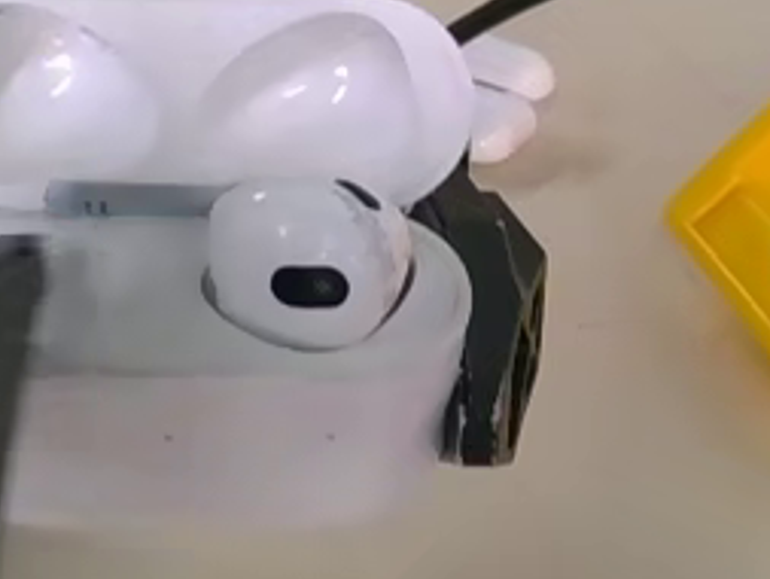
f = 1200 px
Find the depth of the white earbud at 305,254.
That's 12.8 centimeters.
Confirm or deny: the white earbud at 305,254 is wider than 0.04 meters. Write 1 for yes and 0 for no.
0
